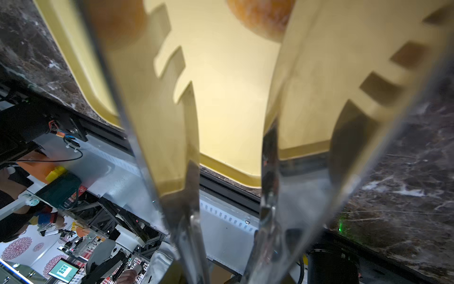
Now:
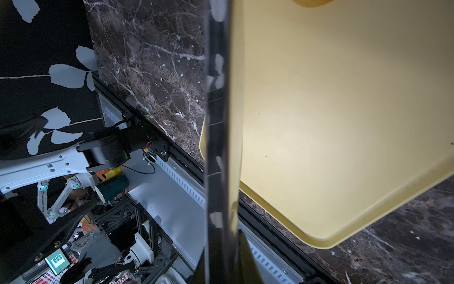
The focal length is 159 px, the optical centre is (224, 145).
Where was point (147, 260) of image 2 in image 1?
[139, 246]
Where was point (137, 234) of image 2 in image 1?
[118, 226]
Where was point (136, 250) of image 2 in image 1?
[122, 241]
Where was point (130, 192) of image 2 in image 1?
[89, 189]
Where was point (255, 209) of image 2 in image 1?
[195, 164]
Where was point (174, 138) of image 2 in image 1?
[73, 105]
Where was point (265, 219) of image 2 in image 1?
[209, 172]
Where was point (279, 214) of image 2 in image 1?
[214, 161]
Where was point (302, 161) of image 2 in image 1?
[204, 69]
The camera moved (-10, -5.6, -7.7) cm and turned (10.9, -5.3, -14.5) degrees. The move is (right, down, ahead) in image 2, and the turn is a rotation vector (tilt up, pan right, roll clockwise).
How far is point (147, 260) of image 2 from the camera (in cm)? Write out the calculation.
In image 1: (139, 246)
Lens distortion: small, but non-square pixels can throw off triangulation
Estimated depth ≈ 90.2 cm
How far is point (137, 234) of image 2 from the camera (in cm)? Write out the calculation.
In image 1: (118, 226)
Lens distortion: small, but non-square pixels can throw off triangulation
Estimated depth ≈ 91.1 cm
